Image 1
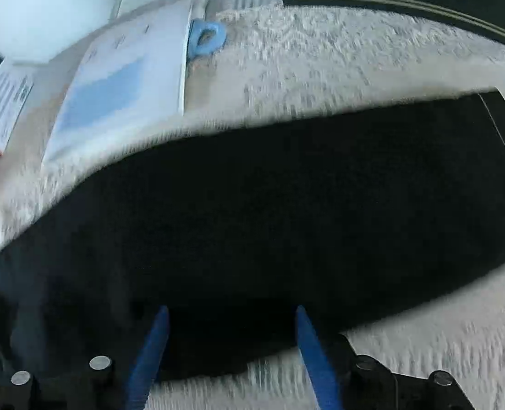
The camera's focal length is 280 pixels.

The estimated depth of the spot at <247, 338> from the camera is 12.3cm.
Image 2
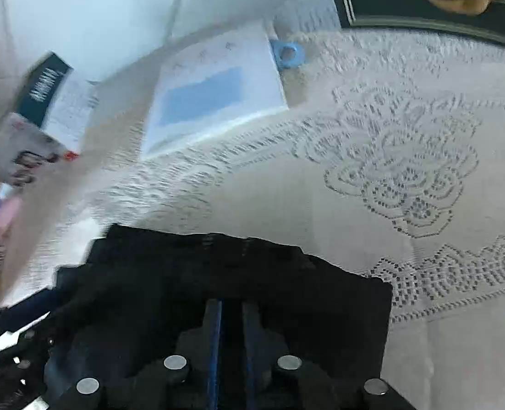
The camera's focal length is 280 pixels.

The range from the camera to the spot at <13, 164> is 34.8cm.
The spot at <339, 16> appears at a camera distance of 26.4cm.
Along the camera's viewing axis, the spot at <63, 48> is 47.6cm out.
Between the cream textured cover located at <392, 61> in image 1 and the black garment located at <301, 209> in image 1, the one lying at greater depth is the cream textured cover.
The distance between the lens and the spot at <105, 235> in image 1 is 16.7cm.
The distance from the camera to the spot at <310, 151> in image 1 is 14.9cm.
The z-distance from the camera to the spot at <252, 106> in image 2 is 25.8cm.
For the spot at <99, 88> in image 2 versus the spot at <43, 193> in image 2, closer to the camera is the spot at <43, 193> in image 2.
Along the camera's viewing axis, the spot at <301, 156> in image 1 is 14.9cm out.
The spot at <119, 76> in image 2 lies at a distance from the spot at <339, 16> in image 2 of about 38.7cm.
